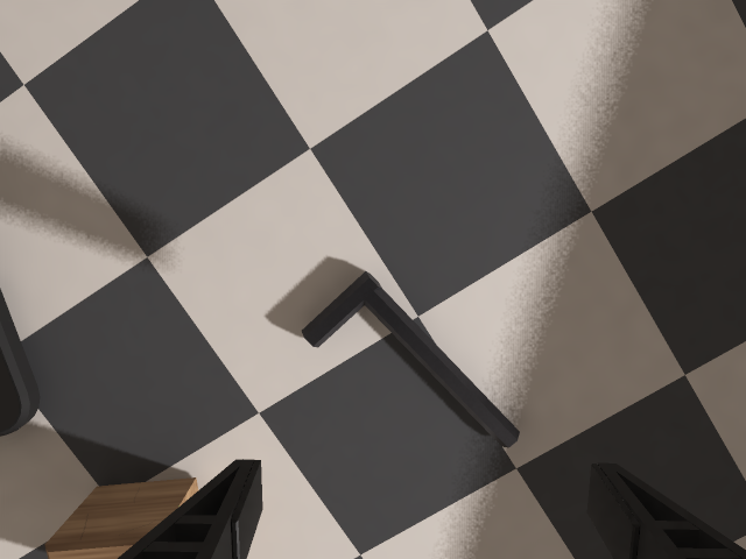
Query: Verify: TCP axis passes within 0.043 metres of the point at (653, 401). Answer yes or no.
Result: no
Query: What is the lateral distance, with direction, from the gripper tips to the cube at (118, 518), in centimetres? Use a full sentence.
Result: To be in line with the cube at (118, 518), the fingertips should slide 7.9 centimetres to the left.
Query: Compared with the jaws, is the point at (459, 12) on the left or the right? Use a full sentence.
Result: The side of the gripper that the point at (459, 12) is on is the right.
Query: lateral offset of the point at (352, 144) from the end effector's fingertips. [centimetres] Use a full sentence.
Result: Seen from the wrist camera, the point at (352, 144) is offset from the fingertips by 1.6 centimetres to the left.
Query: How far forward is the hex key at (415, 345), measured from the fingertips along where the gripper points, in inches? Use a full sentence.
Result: In the pointing direction, the distance still to close between the jaws and the hex key at (415, 345) is 1.8 inches.
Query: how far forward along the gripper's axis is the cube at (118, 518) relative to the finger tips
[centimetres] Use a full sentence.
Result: The along-axis distance from the fingertips to the cube at (118, 518) works out to 3.3 centimetres.
